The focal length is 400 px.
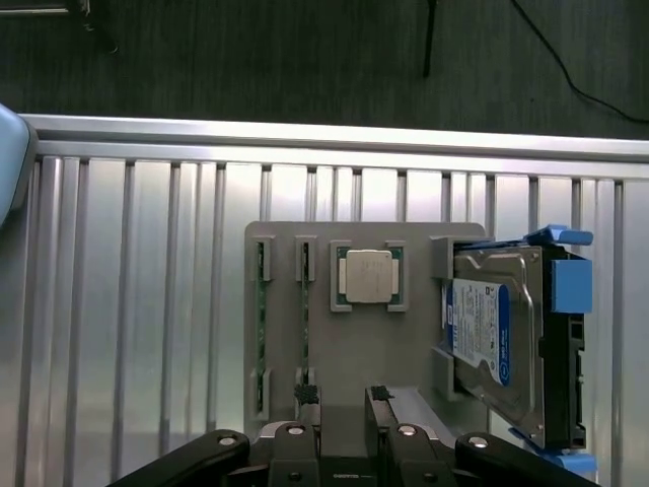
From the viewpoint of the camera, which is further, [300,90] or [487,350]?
[300,90]

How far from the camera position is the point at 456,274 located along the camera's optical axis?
0.304 meters

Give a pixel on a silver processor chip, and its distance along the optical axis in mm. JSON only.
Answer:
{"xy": [367, 277], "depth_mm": 328}

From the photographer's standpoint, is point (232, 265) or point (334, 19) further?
point (334, 19)

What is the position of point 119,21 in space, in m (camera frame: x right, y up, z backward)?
(-0.626, 0.692, -1.207)

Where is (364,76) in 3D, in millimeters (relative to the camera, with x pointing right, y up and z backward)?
(126, 530, -1230)

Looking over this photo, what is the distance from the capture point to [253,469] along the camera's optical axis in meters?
0.099

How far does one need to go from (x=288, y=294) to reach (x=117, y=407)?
0.178 meters

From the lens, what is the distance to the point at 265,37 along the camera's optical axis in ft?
4.009

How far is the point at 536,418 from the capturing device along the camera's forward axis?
0.655ft

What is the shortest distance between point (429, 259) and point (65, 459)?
0.355 meters

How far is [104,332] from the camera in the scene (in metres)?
0.340

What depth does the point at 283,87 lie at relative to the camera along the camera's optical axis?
1.213 meters

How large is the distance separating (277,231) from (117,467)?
243 millimetres

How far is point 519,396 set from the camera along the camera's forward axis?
214 mm

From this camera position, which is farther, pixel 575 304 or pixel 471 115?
pixel 471 115

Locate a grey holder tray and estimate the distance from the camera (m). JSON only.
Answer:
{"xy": [416, 238], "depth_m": 0.346}

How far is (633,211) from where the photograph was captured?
36.3cm

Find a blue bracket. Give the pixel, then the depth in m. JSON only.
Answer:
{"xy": [572, 286], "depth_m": 0.192}

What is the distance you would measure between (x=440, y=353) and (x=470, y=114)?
3.638 feet
